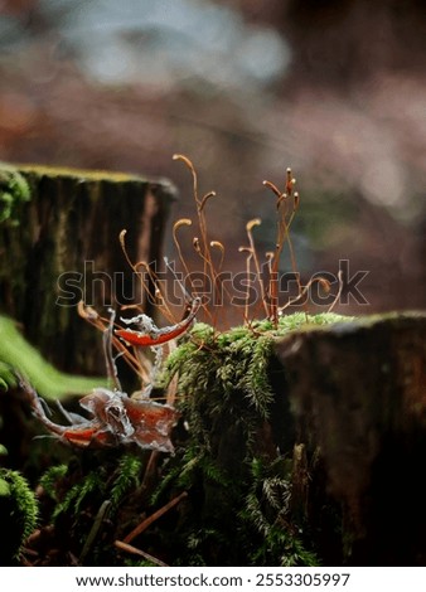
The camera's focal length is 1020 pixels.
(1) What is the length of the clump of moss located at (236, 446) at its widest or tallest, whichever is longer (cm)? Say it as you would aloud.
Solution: Four centimetres.
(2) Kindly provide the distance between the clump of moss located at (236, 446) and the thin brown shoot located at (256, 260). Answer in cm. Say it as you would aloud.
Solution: Three centimetres.
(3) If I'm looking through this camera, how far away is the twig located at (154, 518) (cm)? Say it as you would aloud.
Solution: Sixteen centimetres.
